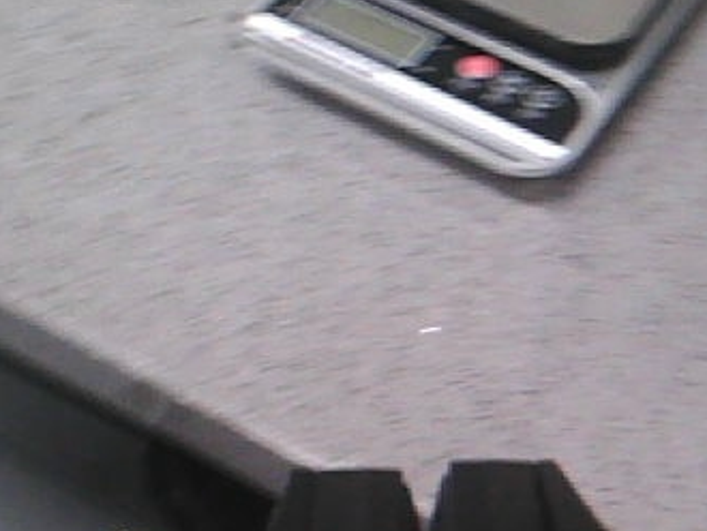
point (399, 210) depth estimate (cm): 39.4
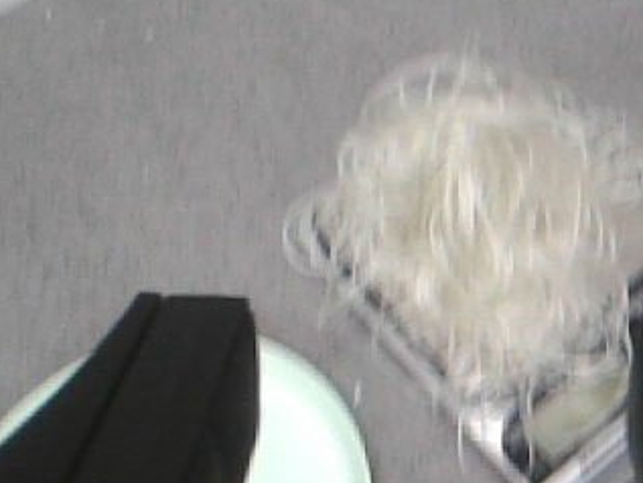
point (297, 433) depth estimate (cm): 46.1
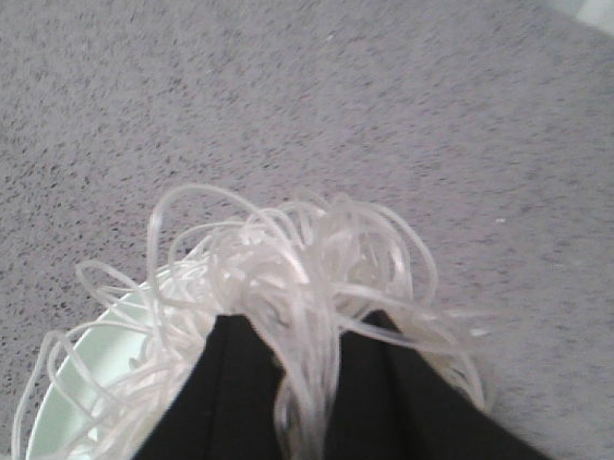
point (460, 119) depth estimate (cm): 36.0
